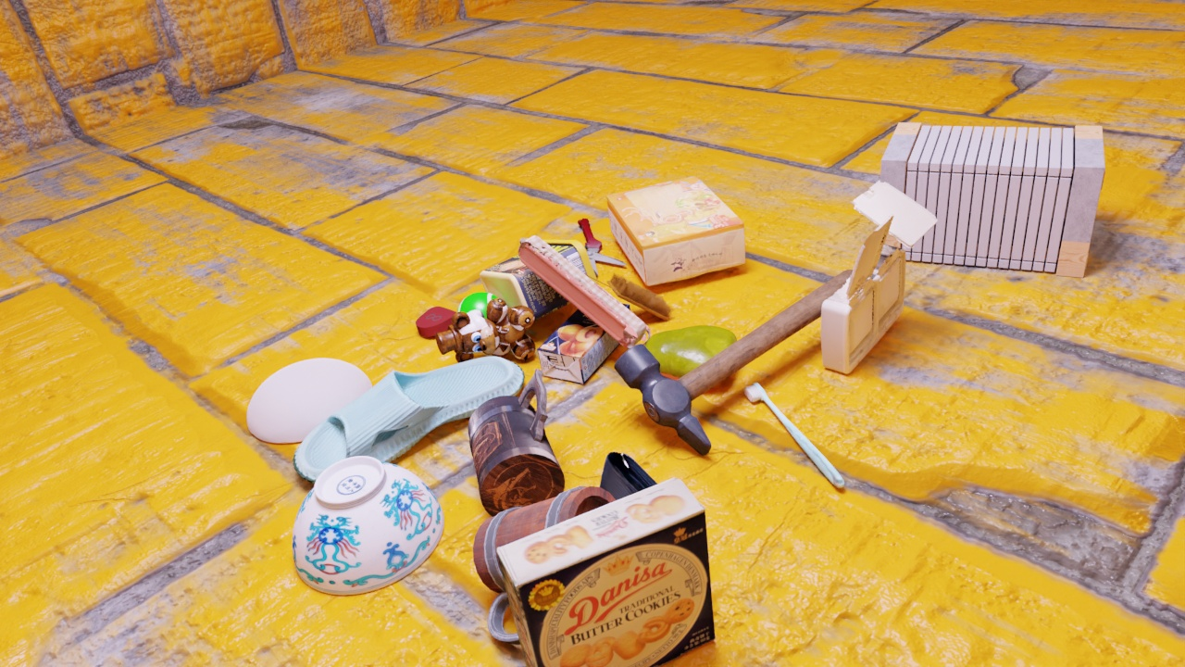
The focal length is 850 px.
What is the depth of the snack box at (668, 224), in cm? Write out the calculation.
Edge pixels: (618, 244), (738, 216)
Physical span ≈ 17.5 cm
Span in pixels = √((738 − 618)² + (244 − 216)²) = 123 px
Depth = focal length × physical span / span in pixels = 850 × 17.5 / 123 = 120.9 cm
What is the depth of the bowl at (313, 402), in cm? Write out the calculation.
Edge pixels: (252, 435), (347, 362)
Physical span ≈ 14.3 cm
Span in pixels = √((347 − 252)² + (435 − 362)²) = 120 px
Depth = focal length × physical span / span in pixels = 850 × 14.3 / 120 = 101.3 cm
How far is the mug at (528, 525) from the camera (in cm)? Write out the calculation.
Edge pixels: (599, 487), (496, 640)
Physical span ≈ 15.0 cm
Span in pixels = √((599 − 496)² + (640 − 487)²) = 184 px
Depth = focal length × physical span / span in pixels = 850 × 15.0 / 184 = 69.3 cm
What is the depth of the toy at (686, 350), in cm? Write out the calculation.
Edge pixels: (661, 371), (730, 330)
Physical span ≈ 9.2 cm
Span in pixels = √((730 − 661)² + (371 − 330)²) = 80 px
Depth = focal length × physical span / span in pixels = 850 × 9.2 / 80 = 97.7 cm
